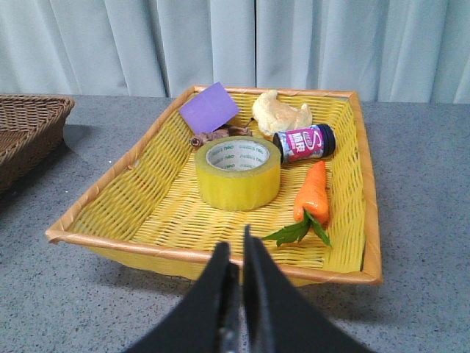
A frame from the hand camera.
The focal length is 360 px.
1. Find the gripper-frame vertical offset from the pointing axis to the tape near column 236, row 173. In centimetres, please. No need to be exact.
Move 8 centimetres down.
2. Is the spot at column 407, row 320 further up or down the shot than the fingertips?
In the shot, the spot at column 407, row 320 appears further down.
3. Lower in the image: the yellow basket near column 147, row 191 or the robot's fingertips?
In the image, the robot's fingertips appear lower than the yellow basket near column 147, row 191.
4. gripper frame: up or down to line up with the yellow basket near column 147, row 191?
You'd move down.
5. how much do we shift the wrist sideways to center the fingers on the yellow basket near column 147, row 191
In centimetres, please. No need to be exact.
Close to 11 centimetres left.
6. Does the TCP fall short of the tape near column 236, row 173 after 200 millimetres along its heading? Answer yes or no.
Yes
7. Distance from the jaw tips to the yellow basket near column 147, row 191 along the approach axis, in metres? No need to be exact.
It's 0.32 metres.
